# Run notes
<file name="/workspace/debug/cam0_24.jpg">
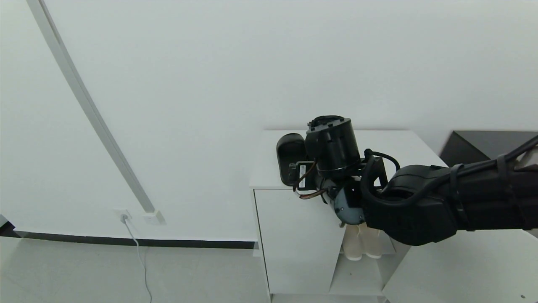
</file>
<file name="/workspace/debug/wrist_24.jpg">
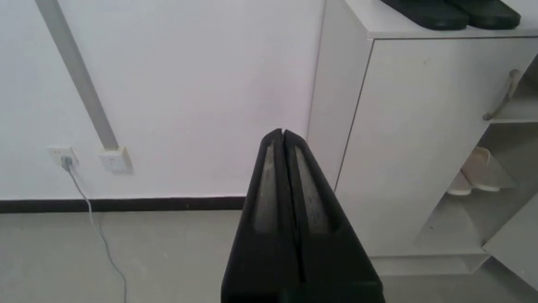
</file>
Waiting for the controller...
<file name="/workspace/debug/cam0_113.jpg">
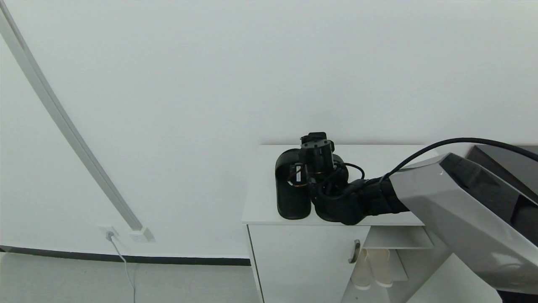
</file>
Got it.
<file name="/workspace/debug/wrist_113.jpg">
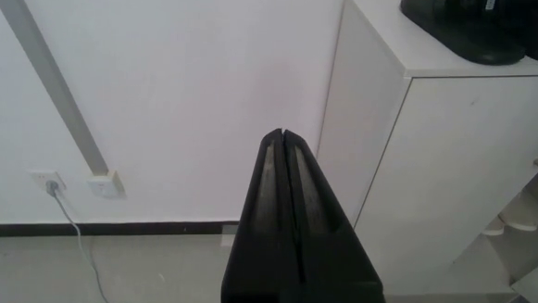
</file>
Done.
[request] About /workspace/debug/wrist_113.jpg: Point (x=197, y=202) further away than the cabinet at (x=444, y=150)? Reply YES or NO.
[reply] YES.
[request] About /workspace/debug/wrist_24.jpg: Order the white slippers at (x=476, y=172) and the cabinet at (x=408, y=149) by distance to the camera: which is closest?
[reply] The cabinet.
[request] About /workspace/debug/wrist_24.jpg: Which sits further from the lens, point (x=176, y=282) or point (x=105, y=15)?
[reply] Point (x=176, y=282).
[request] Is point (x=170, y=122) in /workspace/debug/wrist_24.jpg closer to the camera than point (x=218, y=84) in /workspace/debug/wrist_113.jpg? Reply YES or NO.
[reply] NO.
